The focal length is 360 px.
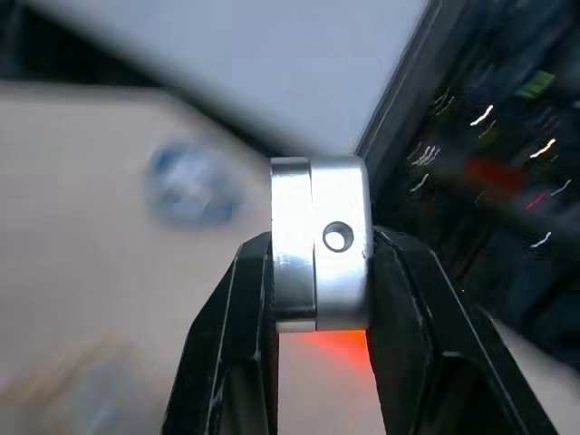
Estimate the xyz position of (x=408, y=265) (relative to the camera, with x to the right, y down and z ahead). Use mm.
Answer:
(25, 10, 72)

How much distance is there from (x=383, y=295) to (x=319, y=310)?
1.5 centimetres

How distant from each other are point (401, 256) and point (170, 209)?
400 millimetres

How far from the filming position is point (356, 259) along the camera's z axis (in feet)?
0.271

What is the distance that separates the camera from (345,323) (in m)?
0.083

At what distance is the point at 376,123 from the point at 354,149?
66 mm

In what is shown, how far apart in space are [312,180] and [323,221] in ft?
0.035

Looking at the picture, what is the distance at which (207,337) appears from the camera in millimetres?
62

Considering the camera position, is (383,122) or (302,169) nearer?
(302,169)

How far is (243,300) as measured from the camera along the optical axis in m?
0.067

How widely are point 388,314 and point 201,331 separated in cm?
3.7

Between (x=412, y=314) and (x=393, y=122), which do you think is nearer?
(x=412, y=314)

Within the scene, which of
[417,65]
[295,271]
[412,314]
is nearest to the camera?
[412,314]

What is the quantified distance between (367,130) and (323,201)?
685 millimetres

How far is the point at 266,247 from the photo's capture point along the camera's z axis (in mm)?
86

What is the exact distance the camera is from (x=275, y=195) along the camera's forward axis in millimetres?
87

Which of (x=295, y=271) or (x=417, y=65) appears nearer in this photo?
(x=295, y=271)

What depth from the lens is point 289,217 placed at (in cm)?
8.5

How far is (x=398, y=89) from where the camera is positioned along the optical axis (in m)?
0.722

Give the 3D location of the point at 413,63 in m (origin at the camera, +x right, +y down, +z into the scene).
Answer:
(0.259, -0.306, 0.723)

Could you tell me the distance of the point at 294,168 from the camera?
0.089 metres

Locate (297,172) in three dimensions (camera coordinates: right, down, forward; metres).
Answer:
(0.003, -0.010, 0.088)

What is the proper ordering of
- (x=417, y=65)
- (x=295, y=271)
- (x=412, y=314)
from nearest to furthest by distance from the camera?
(x=412, y=314) < (x=295, y=271) < (x=417, y=65)
